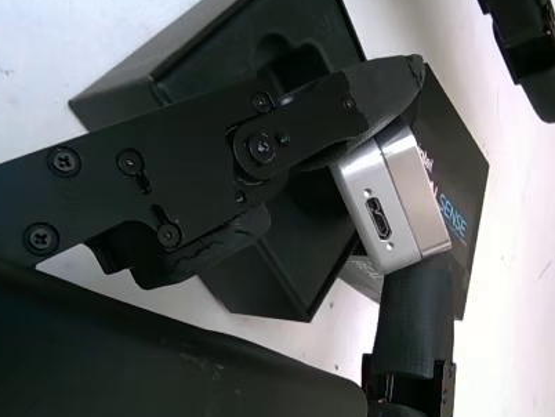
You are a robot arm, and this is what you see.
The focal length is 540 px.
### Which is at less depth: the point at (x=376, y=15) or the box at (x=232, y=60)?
The box at (x=232, y=60) is closer to the camera.

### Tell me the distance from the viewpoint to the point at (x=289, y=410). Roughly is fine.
Depth: 8 centimeters.

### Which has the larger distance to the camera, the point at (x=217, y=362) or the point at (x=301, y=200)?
The point at (x=301, y=200), I'd say.

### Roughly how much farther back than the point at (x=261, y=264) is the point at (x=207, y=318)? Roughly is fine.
Close to 3 centimeters.

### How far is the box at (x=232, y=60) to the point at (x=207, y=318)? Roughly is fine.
They're about 8 centimeters apart.

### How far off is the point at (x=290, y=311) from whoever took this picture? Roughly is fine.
That's 15 centimeters.

